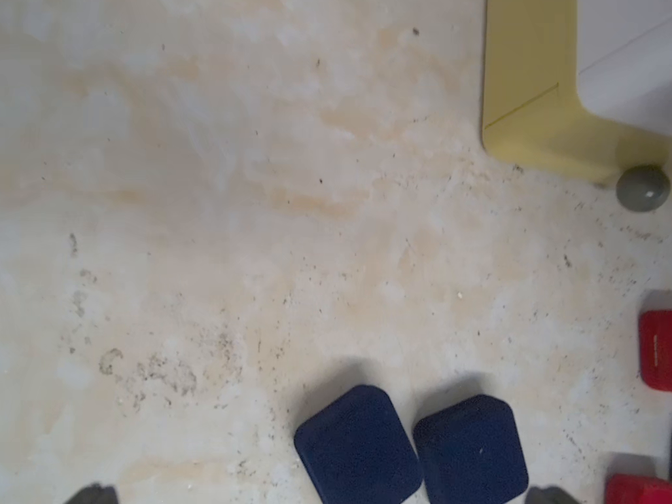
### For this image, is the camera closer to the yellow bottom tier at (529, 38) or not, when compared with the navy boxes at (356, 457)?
no

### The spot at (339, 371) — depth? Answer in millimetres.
Looking through the camera, the spot at (339, 371) is about 249 mm away.

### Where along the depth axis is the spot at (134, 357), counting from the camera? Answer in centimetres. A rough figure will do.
The spot at (134, 357) is at a depth of 21 cm.

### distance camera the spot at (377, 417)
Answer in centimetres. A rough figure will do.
The camera sees the spot at (377, 417) at a depth of 23 cm.

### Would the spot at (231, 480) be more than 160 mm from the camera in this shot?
yes

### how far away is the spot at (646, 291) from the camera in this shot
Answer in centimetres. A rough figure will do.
The spot at (646, 291) is at a depth of 34 cm.

